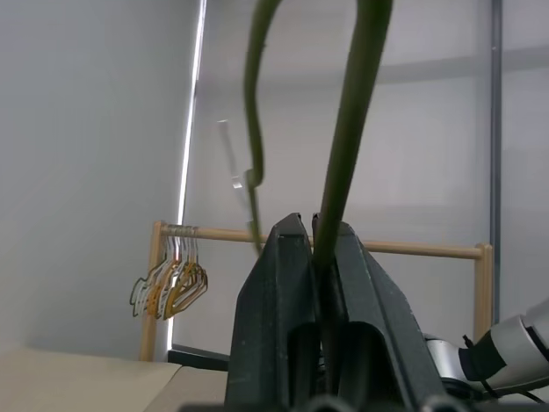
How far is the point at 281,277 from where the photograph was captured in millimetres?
67

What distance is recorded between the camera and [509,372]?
1.140 feet

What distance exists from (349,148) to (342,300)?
0.028 meters

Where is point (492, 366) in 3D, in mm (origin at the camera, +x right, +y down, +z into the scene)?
(230, 170, 359)

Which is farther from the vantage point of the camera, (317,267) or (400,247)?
(400,247)

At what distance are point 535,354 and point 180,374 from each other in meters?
0.647

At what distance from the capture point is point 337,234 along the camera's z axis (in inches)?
2.78

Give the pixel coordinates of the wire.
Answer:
(343, 155)

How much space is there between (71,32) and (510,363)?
105.8 cm

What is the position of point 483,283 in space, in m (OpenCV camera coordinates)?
(0.456, 0.169, 0.746)

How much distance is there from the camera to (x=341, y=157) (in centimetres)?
6.2

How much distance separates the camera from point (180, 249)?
0.840m

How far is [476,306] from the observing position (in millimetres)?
751

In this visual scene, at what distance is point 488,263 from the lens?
74.9 centimetres

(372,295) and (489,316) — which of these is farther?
(489,316)

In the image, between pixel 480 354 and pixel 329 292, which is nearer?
pixel 329 292

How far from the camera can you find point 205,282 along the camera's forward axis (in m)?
0.906
